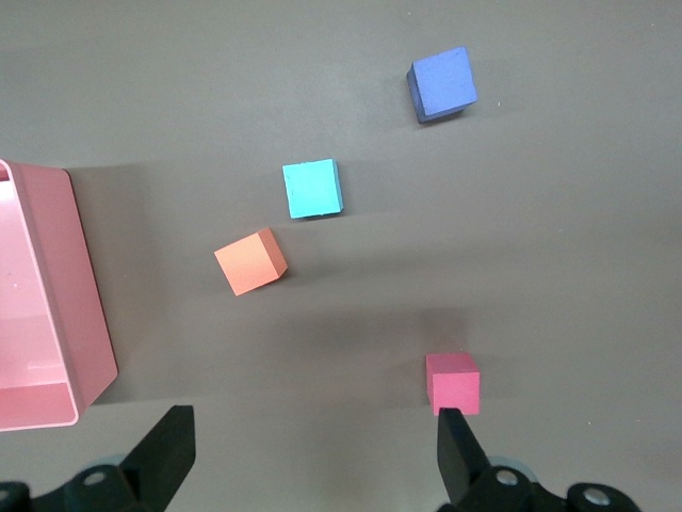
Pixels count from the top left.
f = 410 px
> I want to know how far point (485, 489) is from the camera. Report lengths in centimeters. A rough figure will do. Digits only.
10
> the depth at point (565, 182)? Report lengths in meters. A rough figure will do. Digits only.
0.52
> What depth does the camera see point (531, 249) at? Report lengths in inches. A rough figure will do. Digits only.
21
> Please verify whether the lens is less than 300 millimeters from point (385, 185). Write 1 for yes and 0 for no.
0
